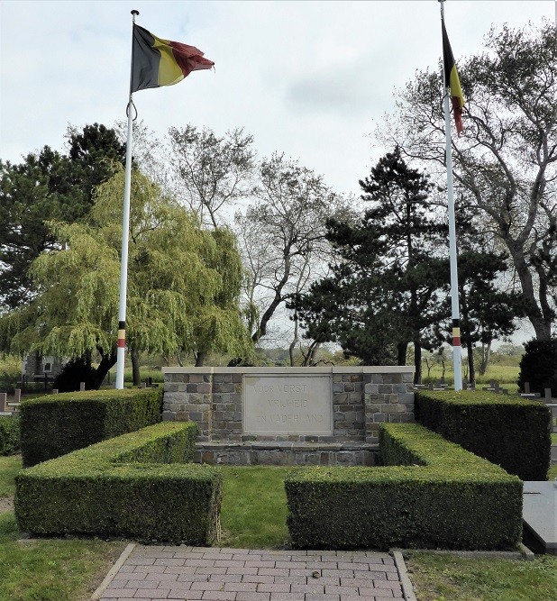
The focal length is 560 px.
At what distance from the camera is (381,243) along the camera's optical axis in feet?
79.2

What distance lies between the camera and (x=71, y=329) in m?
16.9

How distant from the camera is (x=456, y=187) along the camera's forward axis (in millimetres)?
25906

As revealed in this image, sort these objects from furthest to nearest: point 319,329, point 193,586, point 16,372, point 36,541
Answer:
point 16,372, point 319,329, point 36,541, point 193,586

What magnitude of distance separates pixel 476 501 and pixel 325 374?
540cm

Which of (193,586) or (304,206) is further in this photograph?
(304,206)

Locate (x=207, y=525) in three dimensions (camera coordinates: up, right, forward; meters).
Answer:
(-1.90, -0.60, 4.77)

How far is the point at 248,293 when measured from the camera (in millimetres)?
23781

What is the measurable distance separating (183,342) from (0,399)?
19.1 ft

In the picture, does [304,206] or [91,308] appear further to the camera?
[304,206]

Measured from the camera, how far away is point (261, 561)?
4344 mm

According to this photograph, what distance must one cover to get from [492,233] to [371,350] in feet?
32.5

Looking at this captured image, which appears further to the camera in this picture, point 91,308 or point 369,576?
point 91,308

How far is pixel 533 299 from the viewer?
24391 mm

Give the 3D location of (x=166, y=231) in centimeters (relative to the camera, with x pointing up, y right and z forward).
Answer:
(237, -383, 1928)

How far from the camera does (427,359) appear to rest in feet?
161

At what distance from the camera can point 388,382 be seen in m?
9.76

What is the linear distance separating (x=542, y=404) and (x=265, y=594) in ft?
17.9

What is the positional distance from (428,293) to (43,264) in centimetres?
1439

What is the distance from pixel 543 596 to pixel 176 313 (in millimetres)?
15173

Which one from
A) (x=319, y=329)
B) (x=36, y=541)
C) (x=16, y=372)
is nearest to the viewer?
(x=36, y=541)

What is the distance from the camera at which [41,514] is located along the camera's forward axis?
480 cm

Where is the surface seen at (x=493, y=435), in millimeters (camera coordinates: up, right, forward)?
(-1837, 2922, 7676)
